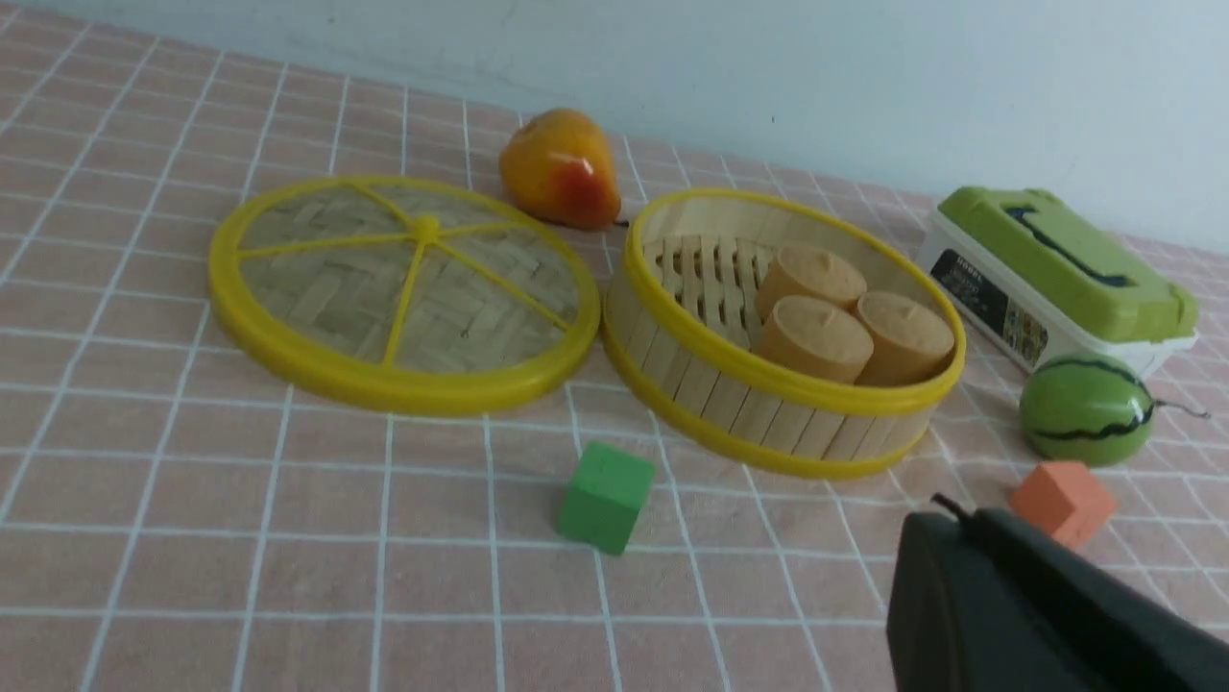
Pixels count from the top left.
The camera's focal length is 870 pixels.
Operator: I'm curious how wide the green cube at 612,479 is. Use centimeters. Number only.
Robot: 3.4
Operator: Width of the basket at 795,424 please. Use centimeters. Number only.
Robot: 19.7
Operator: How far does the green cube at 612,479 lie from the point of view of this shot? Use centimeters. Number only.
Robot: 39.8
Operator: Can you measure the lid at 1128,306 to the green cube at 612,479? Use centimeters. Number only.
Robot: 41.7
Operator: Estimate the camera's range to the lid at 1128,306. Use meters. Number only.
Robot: 0.599
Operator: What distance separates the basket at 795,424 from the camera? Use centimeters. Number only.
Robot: 46.1
